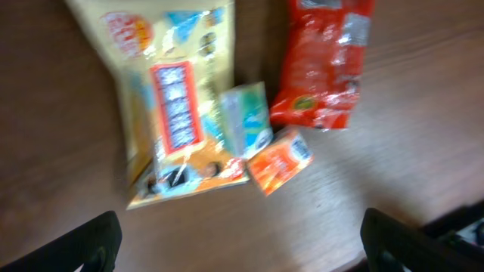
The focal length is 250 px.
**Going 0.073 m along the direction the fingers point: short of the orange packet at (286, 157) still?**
yep

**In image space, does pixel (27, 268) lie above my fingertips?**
Nope.

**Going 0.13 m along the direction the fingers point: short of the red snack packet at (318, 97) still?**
yep

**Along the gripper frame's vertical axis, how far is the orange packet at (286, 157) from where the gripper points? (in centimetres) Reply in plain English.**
The TCP, moving up or down in the end effector's frame to center on the orange packet at (286, 157), needs to go 7.9 cm down.

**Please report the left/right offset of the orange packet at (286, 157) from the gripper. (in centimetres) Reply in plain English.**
The left/right displacement of the orange packet at (286, 157) relative to the tool tip is 5.2 cm to the right.

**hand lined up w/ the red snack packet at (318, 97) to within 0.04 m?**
nope

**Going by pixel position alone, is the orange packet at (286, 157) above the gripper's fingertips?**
Yep.

